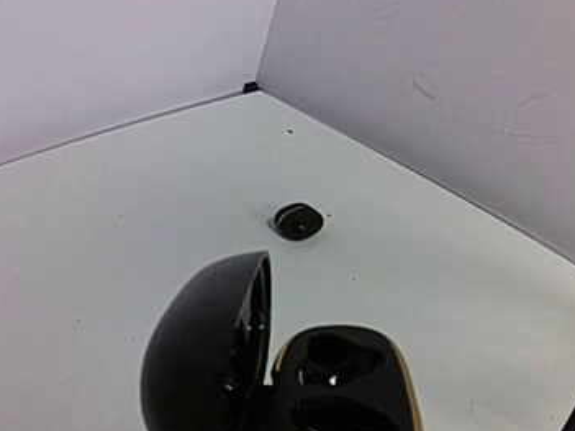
(1) Along the viewing direction, how far away is the open black charging case at pixel (336, 425) in cm? Answer in JSON.
Solution: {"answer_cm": 8.1}
(2) Point (197, 381) is how far from the camera in cm? Answer in JSON.
Solution: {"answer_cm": 8.1}
(3) Along the viewing direction, how far away is point (320, 18) in cm? Answer in JSON.
Solution: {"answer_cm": 89.4}
(4) distance camera point (282, 68)
Answer in cm. Answer in JSON.
Solution: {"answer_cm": 96.6}
(5) How far is point (241, 179) to the open black charging case at pixel (336, 425) in cm? Answer in JSON.
Solution: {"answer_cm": 62.9}
(6) Need depth of point (95, 115) from the camera. Answer in cm. Answer in JSON.
Solution: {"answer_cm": 72.0}
(7) Guess how far point (89, 251) is from the lens. Answer in cm. Answer in JSON.
Solution: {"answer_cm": 51.8}
